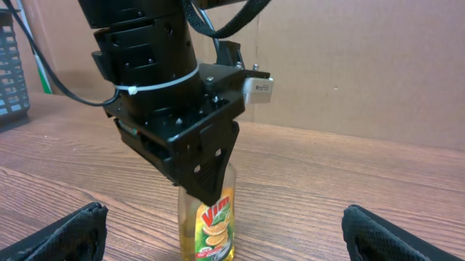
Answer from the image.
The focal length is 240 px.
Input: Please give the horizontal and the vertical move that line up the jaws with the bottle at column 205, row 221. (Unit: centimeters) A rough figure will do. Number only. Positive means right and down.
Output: (-2, +10)
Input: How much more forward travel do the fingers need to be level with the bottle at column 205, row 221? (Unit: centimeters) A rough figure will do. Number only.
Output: 10
